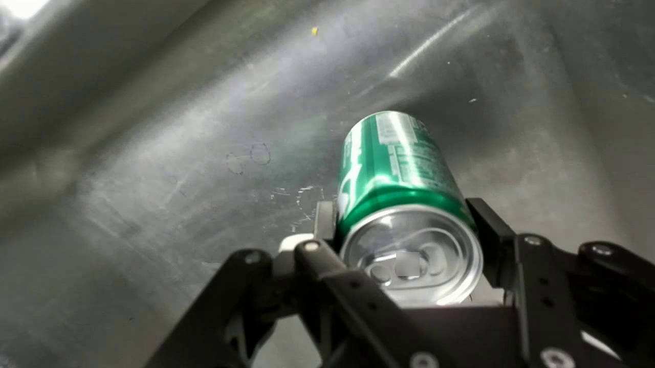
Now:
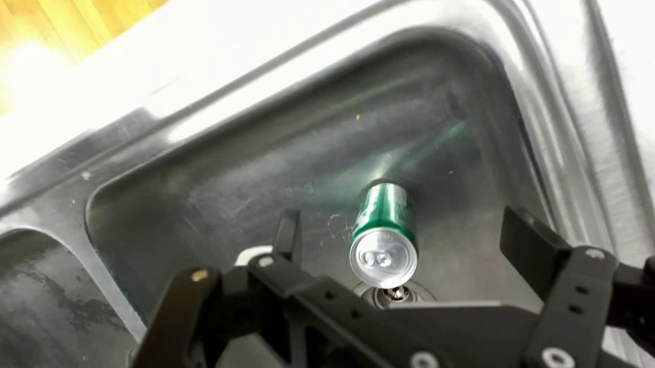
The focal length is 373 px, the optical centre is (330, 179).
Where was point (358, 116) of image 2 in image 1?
[315, 29]
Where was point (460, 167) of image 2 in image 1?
[487, 89]
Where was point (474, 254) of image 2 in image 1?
[514, 218]
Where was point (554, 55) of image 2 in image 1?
out of view
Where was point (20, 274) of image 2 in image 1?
out of view
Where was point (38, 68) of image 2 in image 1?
out of view
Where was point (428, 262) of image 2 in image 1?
hidden
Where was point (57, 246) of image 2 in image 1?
out of view
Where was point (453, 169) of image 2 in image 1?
[476, 95]
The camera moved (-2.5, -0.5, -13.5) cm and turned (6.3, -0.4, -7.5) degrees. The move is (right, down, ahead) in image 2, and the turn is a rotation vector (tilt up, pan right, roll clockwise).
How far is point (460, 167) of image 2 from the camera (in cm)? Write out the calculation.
Match in image 1: (487, 89)
Lens distortion: small
Without the rotation = (487, 89) rotated by (-6.3, 0.4, 7.5) degrees = (495, 152)
Shift in x = 495 - 460 = 35 px
Pixels from centre = 495 - 330 = 165 px
Depth = (focal length · move right - pixels from centre · move ahead) / shift = (373 · (-2.5) - 165 · (-13.5)) / 35 = (-932.5 - (-2227.5)) / 35 = 1295 / 35 = 37.0 cm
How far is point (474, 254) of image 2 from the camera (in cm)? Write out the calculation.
Match in image 1: (514, 218)
Lens distortion: small
Without the rotation = (514, 218) rotated by (-6.3, 0.4, 7.5) degrees = (512, 285)
Shift in x = 512 - 474 = 38 px
Pixels from centre = 512 - 330 = 182 px
Depth = (focal length · move right - pixels from centre · move ahead) / shift = (373 · (-2.5) - 182 · (-13.5)) / 38 = (-932.5 - (-2457)) / 38 = 1524.5 / 38 = 40.1 cm
